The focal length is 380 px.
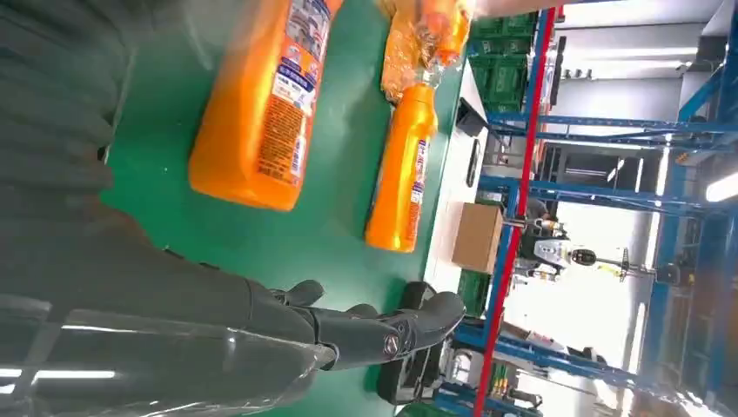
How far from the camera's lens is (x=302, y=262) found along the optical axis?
46.3 cm

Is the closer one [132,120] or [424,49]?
[132,120]

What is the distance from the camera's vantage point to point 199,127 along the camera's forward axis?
0.289 metres

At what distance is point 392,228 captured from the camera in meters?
0.559

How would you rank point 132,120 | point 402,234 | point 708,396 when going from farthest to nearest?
1. point 708,396
2. point 402,234
3. point 132,120

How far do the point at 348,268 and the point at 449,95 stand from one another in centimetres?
53.2

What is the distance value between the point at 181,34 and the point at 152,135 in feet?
0.251

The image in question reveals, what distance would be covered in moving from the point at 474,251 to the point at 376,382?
2.108 feet

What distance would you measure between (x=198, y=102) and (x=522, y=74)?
278.0 centimetres

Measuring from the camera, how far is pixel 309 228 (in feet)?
1.521

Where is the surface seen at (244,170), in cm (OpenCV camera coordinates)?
(-8.8, -2.9, 26.4)

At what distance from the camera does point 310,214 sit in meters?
0.461

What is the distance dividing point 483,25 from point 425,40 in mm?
2464

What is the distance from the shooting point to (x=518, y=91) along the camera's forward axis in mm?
2625

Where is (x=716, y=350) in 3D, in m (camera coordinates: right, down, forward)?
(1.907, 0.768, 2.047)

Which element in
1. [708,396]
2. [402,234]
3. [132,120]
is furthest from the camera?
[708,396]

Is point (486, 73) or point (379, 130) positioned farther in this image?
point (486, 73)

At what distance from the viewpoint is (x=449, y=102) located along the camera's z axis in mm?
901

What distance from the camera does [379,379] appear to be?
77.5cm

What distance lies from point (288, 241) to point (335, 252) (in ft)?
0.380

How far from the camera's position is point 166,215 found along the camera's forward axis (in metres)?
0.280

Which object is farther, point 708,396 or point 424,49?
point 708,396

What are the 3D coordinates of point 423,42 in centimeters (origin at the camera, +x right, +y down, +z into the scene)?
(9.2, -29.1, 64.2)
